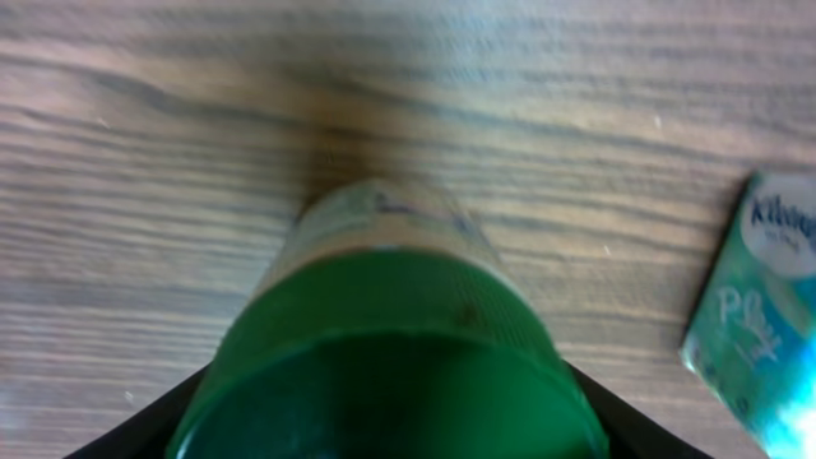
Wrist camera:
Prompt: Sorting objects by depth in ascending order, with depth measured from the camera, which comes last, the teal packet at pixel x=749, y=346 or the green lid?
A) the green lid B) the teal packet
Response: B

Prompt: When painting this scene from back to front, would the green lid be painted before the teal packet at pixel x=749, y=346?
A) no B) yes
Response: A

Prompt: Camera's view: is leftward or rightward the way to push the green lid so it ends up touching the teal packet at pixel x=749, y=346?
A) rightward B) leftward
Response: A

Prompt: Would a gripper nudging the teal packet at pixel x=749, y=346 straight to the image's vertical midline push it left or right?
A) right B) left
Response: B

